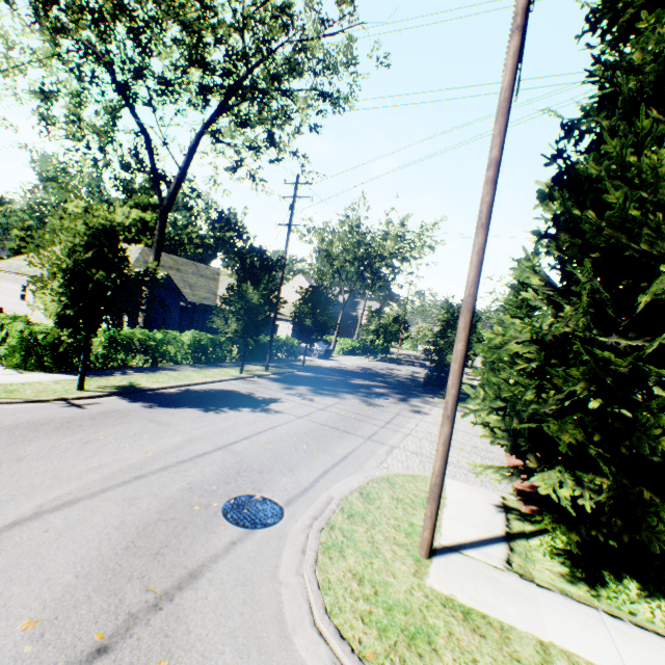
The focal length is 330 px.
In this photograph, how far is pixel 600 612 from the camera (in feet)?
16.2

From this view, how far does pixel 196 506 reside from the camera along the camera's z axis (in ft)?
19.5

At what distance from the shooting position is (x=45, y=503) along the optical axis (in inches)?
212

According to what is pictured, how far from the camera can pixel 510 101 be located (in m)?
5.27

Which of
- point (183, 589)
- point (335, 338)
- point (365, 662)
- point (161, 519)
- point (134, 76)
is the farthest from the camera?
point (335, 338)

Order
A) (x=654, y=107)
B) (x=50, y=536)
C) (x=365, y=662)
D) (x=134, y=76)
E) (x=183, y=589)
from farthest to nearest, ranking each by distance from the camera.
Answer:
(x=134, y=76), (x=654, y=107), (x=50, y=536), (x=183, y=589), (x=365, y=662)

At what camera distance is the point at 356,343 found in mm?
43969

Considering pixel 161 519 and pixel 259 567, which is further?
pixel 161 519

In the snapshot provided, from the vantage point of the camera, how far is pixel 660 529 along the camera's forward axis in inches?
183

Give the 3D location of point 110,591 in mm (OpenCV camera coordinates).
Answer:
(-2682, 3134, 4020)

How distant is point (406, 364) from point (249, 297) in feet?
99.7

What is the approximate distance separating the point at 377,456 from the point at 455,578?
4.66 metres

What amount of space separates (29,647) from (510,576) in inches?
248

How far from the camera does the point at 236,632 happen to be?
378cm

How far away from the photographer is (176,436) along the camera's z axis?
28.9ft

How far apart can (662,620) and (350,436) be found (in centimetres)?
754

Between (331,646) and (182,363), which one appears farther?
(182,363)

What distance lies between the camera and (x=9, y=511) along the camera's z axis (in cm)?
506

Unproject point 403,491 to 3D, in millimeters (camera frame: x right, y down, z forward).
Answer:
(1640, 3674, 7660)

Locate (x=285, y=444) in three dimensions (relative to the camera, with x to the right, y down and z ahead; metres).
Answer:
(-1.36, 3.20, 9.54)

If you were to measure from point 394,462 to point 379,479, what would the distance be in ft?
4.95

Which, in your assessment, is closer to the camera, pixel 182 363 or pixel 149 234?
pixel 182 363

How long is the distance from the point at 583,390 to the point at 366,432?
782 cm
